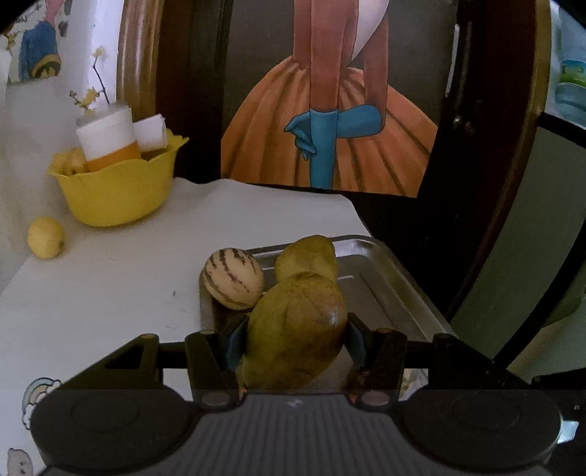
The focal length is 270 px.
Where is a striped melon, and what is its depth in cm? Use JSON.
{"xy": [233, 278], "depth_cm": 21.2}
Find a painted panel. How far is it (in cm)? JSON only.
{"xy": [330, 110], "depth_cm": 61.2}
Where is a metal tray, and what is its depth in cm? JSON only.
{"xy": [385, 289], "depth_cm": 26.7}
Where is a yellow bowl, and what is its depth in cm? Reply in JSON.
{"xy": [117, 187], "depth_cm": 26.5}
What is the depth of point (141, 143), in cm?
32.2
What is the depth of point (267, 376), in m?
0.121
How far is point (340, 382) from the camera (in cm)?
18.7
